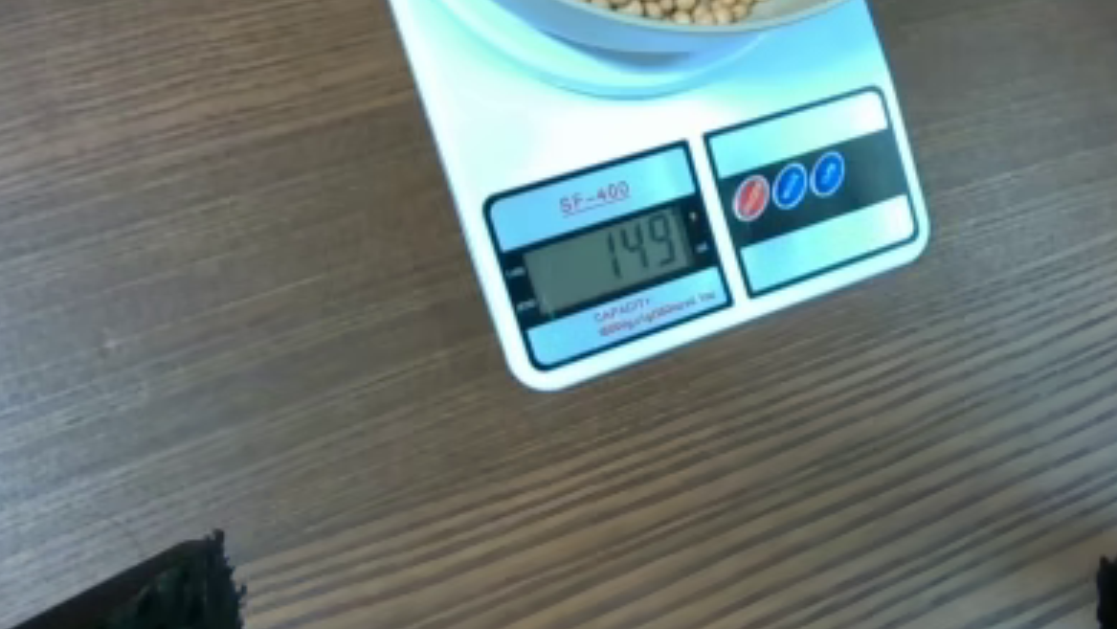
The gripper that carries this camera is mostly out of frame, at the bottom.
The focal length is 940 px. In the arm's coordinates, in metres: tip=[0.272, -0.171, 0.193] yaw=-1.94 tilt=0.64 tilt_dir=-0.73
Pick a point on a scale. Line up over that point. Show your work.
Scale: pixel (684, 185)
Going straight down, the gripper lands at: (520, 461)
Gap right in the picture ≈ 0.047 m
Gap up in the picture ≈ 0.087 m
Picture right, in the arm's axes = (cos(yaw), sin(yaw)) = (cos(-1.94), sin(-1.94)) = (-0.361, -0.933)
Picture up, in the arm's axes = (-sin(yaw), cos(yaw)) = (0.933, -0.361)
Move = gap right × picture right + gap up × picture up = 0.047 × (-0.361, -0.933) + 0.087 × (0.933, -0.361) = (0.064, -0.075) m
Target = tip + move = (0.272, -0.171) + (0.064, -0.075) = (0.336, -0.246) m
Distance to move = √(0.064² + (-0.075)²) = 0.099 m
Lined up before the move (within 0.02 m)? 0.099 ≥ 0.02, so no
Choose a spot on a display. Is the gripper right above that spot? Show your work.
Display: pixel (595, 265)
Going straight down, the gripper lands at: (520, 461)
Gap right in the picture ≈ 0.020 m
Gap up in the picture ≈ 0.060 m
Picture right, in the arm's axes = (cos(yaw), sin(yaw)) = (cos(-1.94), sin(-1.94)) = (-0.361, -0.933)
Picture up, in the arm's axes = (-sin(yaw), cos(yaw)) = (0.933, -0.361)
Move = gap right × picture right + gap up × picture up = 0.020 × (-0.361, -0.933) + 0.060 × (0.933, -0.361) = (0.049, -0.040) m
Target = tip + move = (0.272, -0.171) + (0.049, -0.040) = (0.321, -0.211) m
Distance to move = √(0.049² + (-0.040)²) = 0.063 m
Lined up (within 0.02 m)? 0.063 ≥ 0.02, so no
